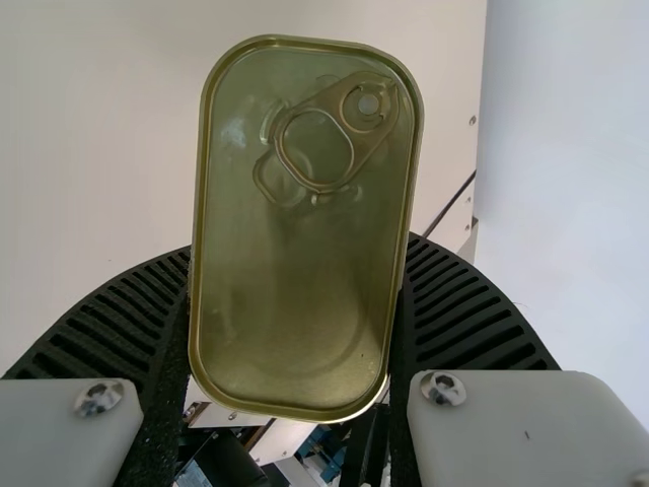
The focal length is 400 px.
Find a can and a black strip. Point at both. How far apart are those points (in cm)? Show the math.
Can: at (309, 132), depth ~ 9.6 cm
Black strip: at (442, 213), depth ~ 75.4 cm
Offset in the image plane ~ 22.9 cm
Depth offset = 75.4 - 9.6 = 65.8 cm
Straight-line distance = sqrt(offset in the image plane**2 + depth offset**2) = sqrt(22.9**2 + 65.8**2) = 69.7 cm
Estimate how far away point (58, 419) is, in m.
0.063
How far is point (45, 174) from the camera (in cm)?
21.2
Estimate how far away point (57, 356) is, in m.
0.079
